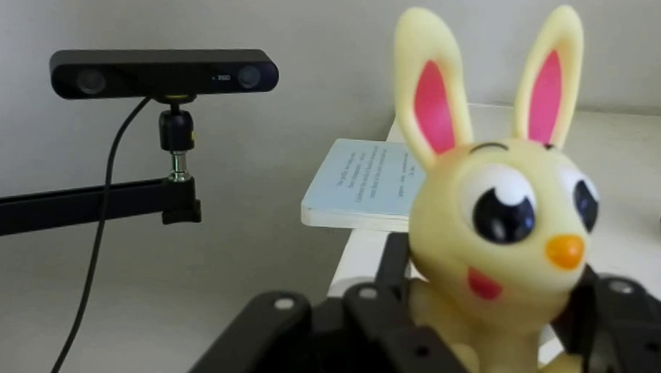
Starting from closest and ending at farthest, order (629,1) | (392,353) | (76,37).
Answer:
1. (392,353)
2. (629,1)
3. (76,37)

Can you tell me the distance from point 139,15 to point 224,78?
0.388 meters

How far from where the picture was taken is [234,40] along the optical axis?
0.793 m

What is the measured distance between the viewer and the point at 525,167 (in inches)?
5.27

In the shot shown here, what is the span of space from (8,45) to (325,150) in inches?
18.95

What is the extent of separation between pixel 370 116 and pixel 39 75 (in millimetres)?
494

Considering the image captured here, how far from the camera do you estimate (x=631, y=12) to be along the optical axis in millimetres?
716

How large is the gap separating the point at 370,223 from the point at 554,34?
0.224 meters

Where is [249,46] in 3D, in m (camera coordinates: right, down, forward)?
(-0.116, -0.202, 0.793)

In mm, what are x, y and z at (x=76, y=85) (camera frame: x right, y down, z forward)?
(-196, -78, 438)

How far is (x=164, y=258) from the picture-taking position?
3.103ft

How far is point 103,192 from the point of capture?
46.7 cm

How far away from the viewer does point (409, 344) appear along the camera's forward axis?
0.320ft

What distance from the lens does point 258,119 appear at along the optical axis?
83.3cm

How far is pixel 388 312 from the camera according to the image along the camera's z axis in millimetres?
116

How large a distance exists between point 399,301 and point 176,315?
0.935 m

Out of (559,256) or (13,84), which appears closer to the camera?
(559,256)

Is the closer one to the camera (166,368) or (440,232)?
(440,232)

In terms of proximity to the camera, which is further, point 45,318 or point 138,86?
point 45,318

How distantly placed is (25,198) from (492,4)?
60.7 cm

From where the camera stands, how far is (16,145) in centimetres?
88.8

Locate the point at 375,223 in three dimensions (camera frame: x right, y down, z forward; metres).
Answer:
(0.031, 0.025, 0.360)

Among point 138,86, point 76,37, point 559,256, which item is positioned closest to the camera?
point 559,256
